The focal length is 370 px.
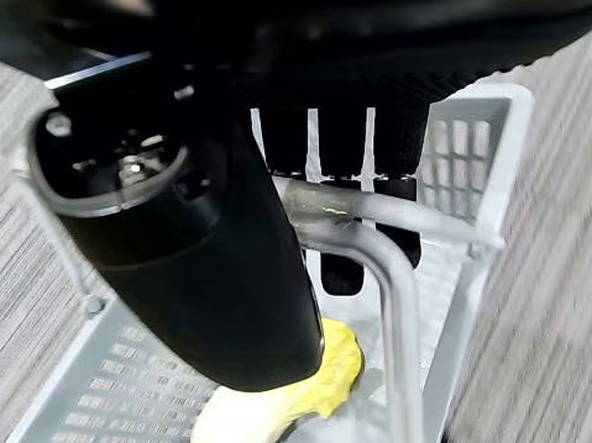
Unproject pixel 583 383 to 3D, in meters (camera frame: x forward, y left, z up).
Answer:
(0.502, -0.405, -0.228)

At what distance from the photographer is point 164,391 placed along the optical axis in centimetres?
33.9

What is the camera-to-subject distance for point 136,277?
0.065 metres

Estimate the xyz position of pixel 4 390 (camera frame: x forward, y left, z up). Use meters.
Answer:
(0.776, 0.587, -0.342)

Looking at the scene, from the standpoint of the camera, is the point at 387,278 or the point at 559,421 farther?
the point at 559,421

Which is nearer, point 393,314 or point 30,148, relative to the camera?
point 30,148

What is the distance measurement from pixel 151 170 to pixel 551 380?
0.642 meters

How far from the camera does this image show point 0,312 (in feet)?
2.830

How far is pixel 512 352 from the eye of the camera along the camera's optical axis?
540 millimetres

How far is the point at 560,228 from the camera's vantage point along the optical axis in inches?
22.96

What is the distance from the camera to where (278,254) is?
2.90 inches

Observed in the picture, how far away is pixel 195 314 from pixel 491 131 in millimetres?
247

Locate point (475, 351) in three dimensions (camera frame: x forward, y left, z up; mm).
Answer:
(554, -274, -198)

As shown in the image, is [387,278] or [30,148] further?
[387,278]

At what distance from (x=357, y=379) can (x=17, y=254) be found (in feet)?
2.986

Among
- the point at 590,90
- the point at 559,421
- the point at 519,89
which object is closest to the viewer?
the point at 519,89

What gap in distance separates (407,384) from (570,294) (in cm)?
56.5

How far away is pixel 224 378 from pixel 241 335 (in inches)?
0.77

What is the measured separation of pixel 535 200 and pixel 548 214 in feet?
0.098

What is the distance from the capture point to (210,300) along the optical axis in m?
0.071

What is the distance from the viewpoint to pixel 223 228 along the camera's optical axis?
62 mm

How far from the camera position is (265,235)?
0.229ft

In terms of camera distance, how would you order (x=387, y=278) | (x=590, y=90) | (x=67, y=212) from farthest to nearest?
1. (x=590, y=90)
2. (x=387, y=278)
3. (x=67, y=212)
